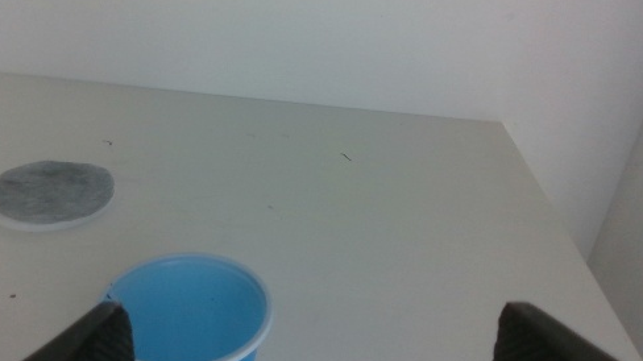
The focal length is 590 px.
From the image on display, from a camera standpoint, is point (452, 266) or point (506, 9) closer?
point (452, 266)

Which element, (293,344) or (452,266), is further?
(452,266)

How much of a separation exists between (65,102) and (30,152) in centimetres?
11.1

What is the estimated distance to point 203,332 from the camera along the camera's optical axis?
0.892 feet

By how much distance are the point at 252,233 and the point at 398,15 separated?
299mm

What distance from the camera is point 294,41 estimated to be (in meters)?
0.61

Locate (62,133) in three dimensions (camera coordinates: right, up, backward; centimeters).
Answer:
(-23.3, 4.2, -52.2)

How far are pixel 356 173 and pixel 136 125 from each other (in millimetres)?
213

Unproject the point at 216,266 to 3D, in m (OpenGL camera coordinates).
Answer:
(-0.046, -0.038, -0.258)

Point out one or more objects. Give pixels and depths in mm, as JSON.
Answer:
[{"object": "cup mat", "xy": [49, 194], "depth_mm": 424}]

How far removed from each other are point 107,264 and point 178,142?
182mm

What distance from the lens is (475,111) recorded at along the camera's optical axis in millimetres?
653

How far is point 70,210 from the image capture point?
41.0 cm

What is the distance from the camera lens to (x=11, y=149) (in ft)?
1.59

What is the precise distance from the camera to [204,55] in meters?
0.62

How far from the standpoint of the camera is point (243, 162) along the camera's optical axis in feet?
1.67

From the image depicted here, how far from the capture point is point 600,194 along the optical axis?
2.309 feet
